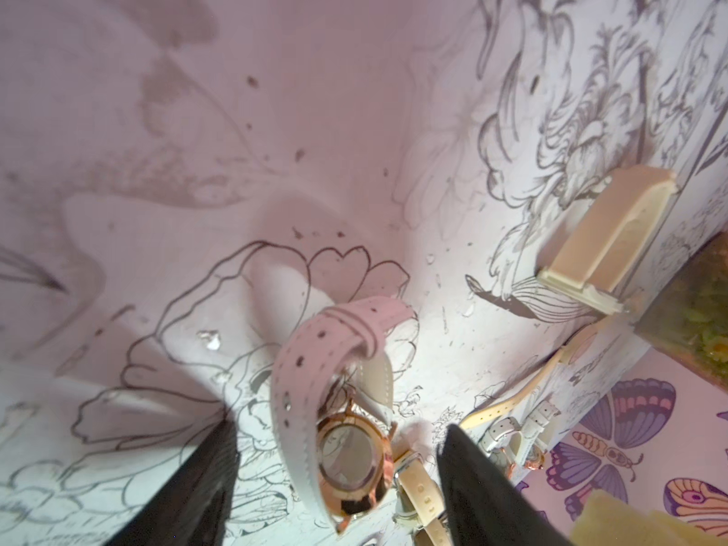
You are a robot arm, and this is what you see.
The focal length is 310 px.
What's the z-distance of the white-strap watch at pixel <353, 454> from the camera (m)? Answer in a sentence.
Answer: From the viewpoint of this photo, the white-strap watch at pixel <353, 454> is 0.108 meters away.
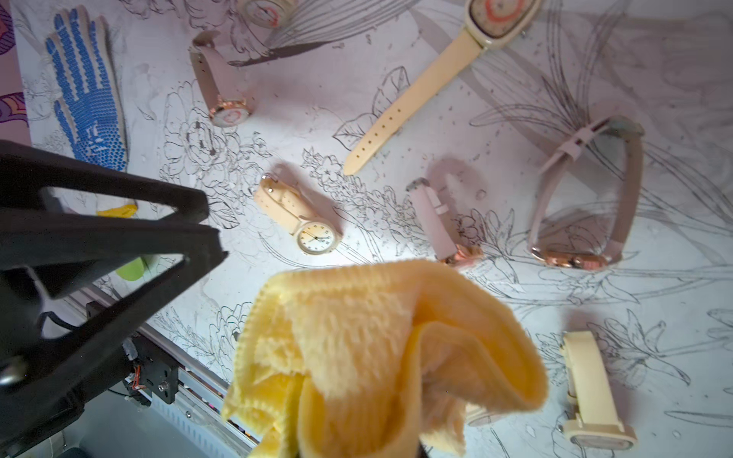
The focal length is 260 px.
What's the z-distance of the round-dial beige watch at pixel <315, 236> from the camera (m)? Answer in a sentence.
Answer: From the viewpoint of this photo, the round-dial beige watch at pixel <315, 236> is 0.202 meters away.
